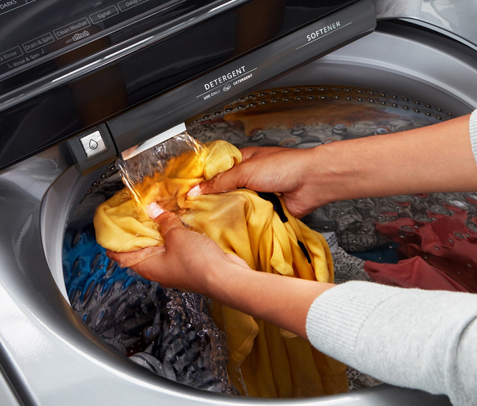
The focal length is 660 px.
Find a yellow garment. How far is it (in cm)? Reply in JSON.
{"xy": [252, 244], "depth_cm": 76.2}
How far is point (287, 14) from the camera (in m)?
0.668
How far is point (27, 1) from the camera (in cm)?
56.1
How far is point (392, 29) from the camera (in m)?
0.775
